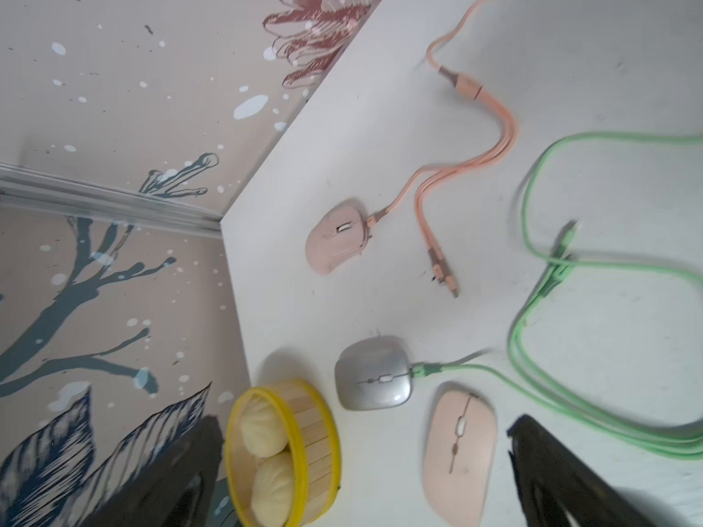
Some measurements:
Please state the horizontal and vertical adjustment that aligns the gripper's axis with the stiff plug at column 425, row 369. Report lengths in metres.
Move 0.064 metres to the right and 0.151 metres down.
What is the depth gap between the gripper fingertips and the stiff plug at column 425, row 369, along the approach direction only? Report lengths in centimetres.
About 16.9 centimetres, forward only.
